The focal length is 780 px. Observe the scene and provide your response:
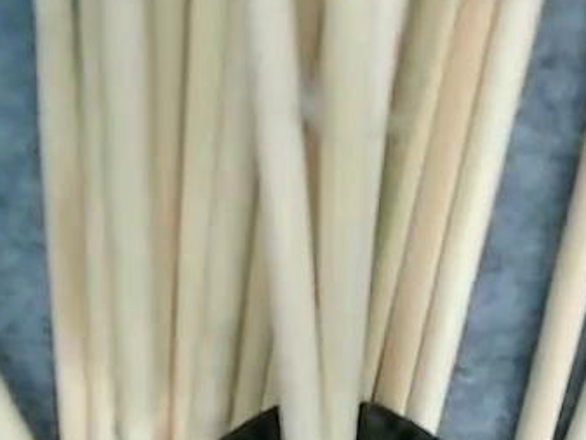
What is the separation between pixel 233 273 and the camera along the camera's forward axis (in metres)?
0.12

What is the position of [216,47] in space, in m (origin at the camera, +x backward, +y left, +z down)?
(-0.108, 0.010, -0.023)

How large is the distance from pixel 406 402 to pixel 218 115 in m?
0.06

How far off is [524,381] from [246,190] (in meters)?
0.05

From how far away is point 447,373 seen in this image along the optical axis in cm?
12.2

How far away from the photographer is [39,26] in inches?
4.27

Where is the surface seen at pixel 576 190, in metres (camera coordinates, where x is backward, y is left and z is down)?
(-0.108, -0.040, -0.004)

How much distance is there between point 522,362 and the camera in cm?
12.2

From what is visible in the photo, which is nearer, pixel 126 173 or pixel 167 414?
pixel 126 173

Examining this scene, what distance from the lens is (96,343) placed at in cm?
12.7

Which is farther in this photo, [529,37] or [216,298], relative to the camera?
[216,298]

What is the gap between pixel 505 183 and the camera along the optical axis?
111 millimetres

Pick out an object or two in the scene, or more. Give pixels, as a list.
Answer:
- wooden chopsticks (338,126)

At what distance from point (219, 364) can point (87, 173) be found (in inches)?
1.42

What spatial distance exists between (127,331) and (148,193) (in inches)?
0.90

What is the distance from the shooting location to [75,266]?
0.12 m

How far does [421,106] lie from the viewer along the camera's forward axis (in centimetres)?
10.8
